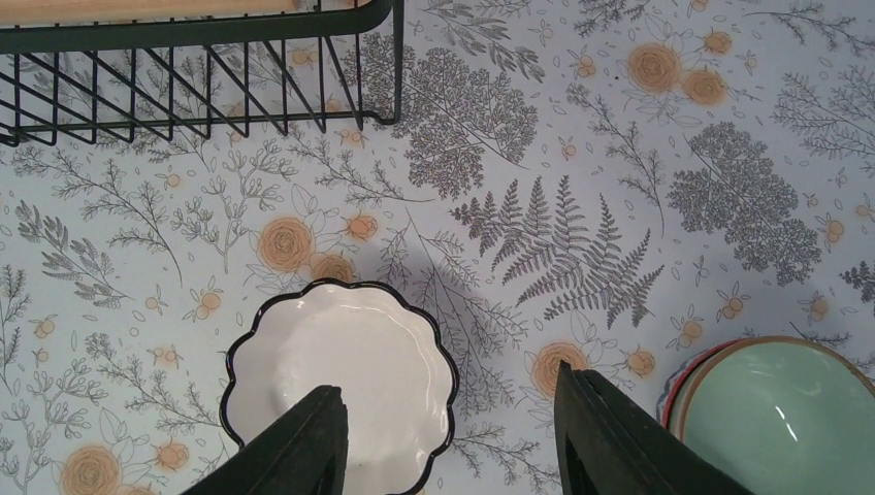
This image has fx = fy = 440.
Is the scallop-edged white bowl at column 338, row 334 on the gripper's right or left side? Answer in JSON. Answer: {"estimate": "left"}
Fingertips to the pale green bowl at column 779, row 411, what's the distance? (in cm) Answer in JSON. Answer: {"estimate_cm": 28.1}
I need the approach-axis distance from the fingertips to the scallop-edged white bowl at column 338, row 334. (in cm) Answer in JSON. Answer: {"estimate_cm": 17.8}
